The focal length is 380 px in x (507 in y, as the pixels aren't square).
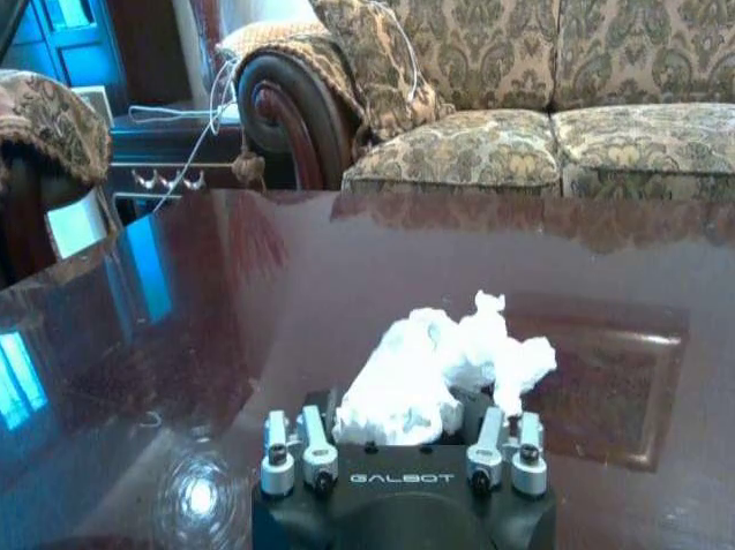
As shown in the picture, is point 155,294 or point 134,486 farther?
point 155,294

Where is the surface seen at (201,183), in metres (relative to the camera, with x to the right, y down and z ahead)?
(-0.579, -0.238, 1.297)

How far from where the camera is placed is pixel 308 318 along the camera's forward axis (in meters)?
0.32

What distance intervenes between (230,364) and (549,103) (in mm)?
1297

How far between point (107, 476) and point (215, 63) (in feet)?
6.33

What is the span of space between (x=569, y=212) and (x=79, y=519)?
492mm

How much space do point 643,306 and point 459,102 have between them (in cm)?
115.7

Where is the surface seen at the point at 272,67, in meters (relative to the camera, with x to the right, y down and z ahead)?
(-0.246, -0.404, 0.968)

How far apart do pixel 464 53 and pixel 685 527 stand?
1.34 meters

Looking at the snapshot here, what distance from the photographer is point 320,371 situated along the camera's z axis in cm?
26.6

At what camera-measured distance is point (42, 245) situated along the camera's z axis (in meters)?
0.75

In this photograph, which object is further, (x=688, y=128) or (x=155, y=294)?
(x=688, y=128)

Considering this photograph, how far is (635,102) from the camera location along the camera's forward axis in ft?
3.81

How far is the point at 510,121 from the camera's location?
1.08m

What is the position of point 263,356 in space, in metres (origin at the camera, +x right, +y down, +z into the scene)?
(-0.080, 0.047, 0.286)

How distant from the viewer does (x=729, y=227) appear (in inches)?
14.73

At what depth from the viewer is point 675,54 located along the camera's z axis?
111.5 centimetres

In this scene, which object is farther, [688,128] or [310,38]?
[310,38]

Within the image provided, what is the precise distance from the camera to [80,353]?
0.31 m

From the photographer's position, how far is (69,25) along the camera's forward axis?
6.075 ft

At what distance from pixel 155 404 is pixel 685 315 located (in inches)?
15.27

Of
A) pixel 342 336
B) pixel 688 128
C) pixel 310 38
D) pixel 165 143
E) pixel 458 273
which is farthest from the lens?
pixel 165 143

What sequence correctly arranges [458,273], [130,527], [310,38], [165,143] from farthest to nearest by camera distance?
[165,143] > [310,38] > [458,273] > [130,527]
